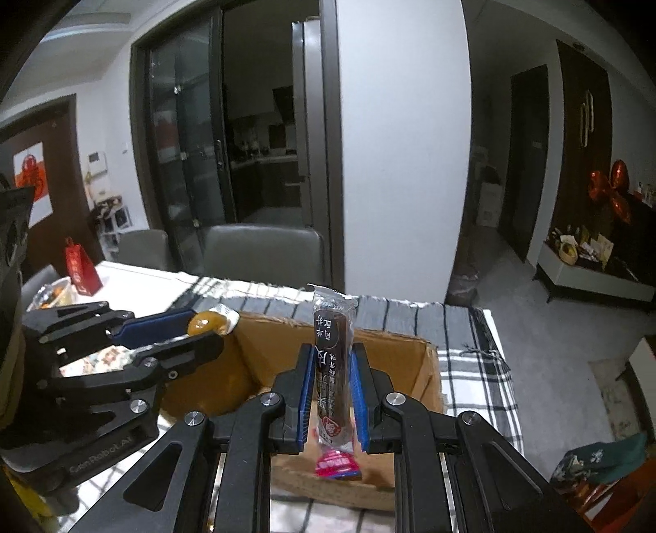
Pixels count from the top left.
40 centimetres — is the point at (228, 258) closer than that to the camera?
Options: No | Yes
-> No
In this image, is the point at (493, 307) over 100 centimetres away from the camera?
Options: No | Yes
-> Yes
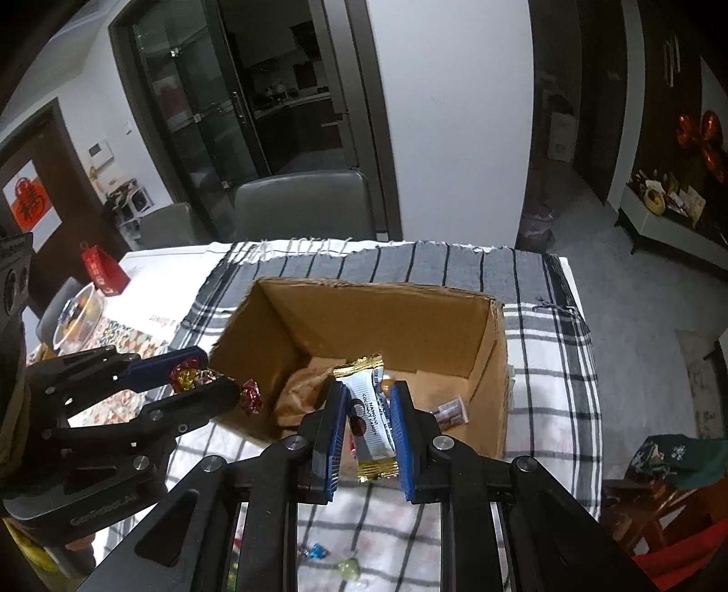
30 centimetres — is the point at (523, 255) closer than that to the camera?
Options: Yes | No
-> No
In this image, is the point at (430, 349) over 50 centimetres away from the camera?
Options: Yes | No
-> No
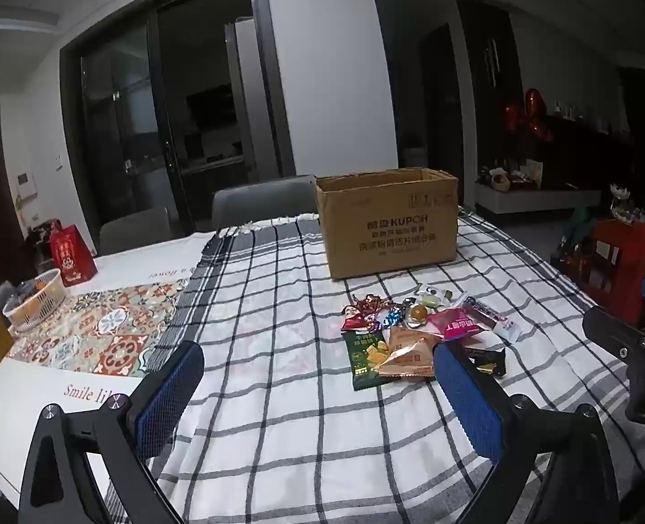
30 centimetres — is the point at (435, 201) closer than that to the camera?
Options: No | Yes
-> No
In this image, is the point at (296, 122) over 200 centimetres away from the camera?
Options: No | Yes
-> No
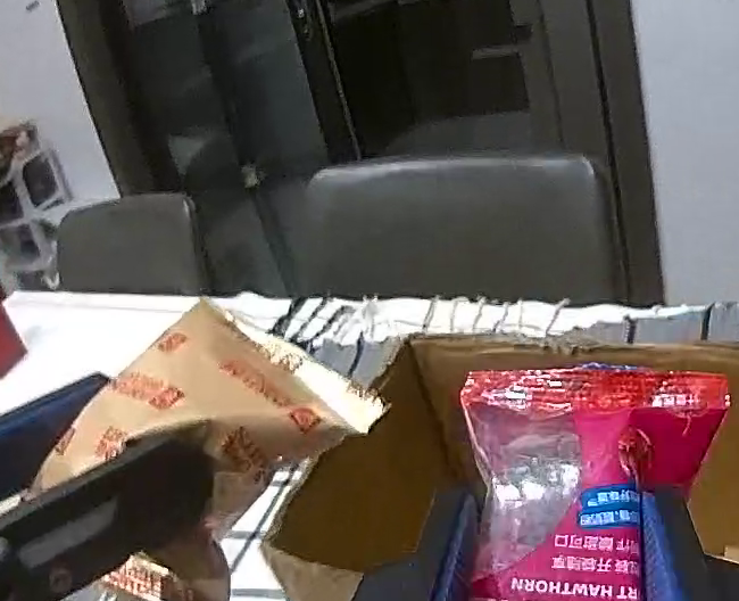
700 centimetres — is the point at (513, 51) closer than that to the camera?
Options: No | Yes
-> Yes
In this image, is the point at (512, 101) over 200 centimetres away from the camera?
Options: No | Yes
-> Yes
